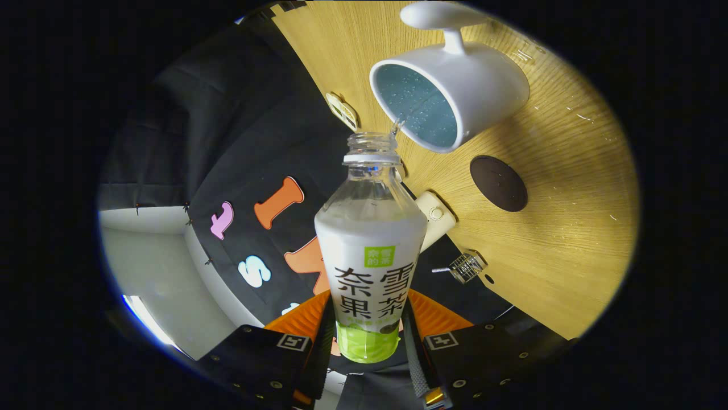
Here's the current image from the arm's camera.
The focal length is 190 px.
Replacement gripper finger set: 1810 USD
Q: What is the depth value of the bottle at (370, 250) (mm)? Digits only.
A: 78
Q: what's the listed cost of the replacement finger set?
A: 1810 USD
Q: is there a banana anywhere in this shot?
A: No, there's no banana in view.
Q: What's the camera's distance to the spot at (310, 307) (mm)? Digits only.
A: 105
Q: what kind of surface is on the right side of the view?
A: Light wood-grain tabletop
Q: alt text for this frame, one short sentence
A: A gripper with orange fingers holds a labelled plastic bottle next to a tilted mug.
Q: Estimate depth: the dark round coaster at (499, 184). Use mm. Digits only.
A: 193
